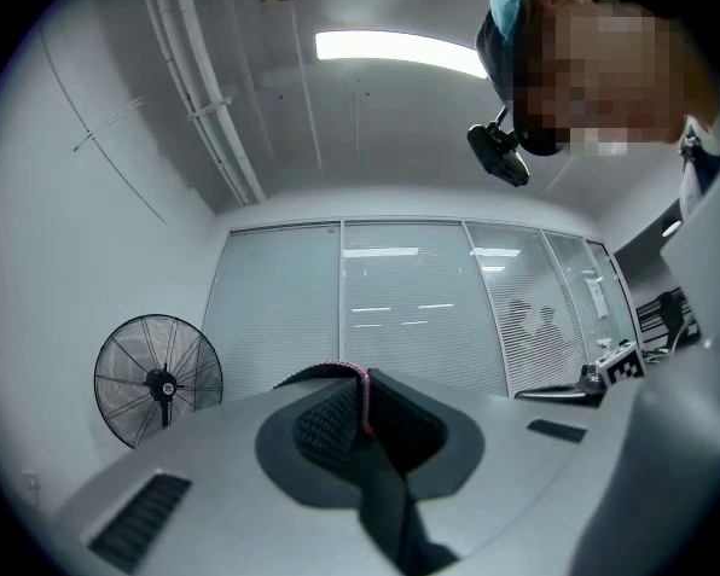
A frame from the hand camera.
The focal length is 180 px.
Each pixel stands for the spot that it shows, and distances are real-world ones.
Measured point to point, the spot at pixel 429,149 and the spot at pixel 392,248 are 1.6 metres apart.
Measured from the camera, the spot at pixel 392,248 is 1.3 metres away.
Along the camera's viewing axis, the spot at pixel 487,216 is 1.5 metres out.
